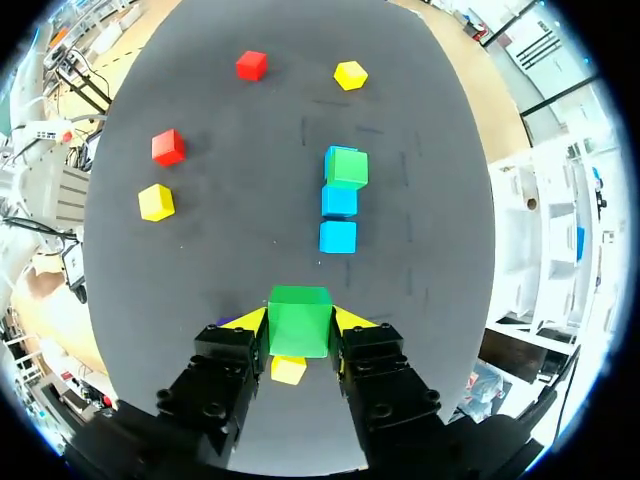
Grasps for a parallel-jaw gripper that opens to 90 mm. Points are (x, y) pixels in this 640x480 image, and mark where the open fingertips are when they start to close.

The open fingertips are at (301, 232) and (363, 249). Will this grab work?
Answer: Yes

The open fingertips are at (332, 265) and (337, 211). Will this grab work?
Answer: No

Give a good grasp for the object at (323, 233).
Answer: [[310, 237], [358, 238]]

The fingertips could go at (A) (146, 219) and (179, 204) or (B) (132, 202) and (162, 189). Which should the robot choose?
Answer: A

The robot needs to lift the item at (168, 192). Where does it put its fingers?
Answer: [[160, 239], [166, 171]]

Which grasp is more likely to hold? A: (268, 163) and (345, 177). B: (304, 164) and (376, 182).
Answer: B

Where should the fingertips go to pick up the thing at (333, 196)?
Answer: [[315, 184], [366, 188]]

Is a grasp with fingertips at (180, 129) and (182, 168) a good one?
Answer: Yes

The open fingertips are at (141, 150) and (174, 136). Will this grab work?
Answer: No

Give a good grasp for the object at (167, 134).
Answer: [[176, 178], [178, 123]]

